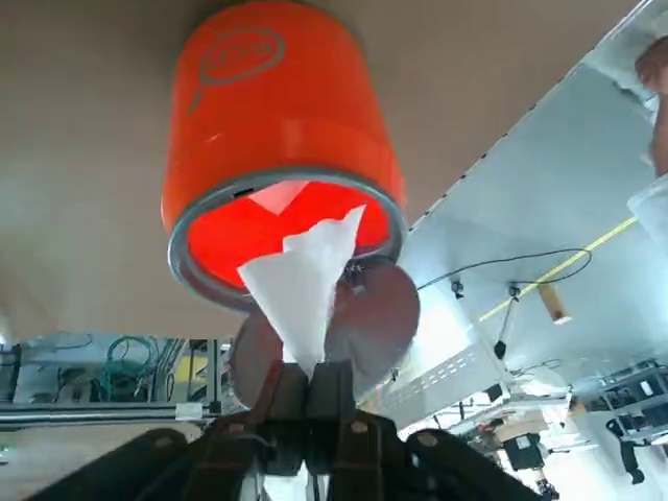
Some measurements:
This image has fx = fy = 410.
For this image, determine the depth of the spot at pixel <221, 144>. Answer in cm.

23.4 cm

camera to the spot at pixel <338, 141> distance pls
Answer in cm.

23.7 cm

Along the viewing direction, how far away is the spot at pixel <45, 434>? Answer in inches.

44.0 in

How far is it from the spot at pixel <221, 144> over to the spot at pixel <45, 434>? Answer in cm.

128.8 cm

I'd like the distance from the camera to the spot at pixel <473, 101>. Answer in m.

0.446 m

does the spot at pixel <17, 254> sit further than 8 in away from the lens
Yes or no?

yes

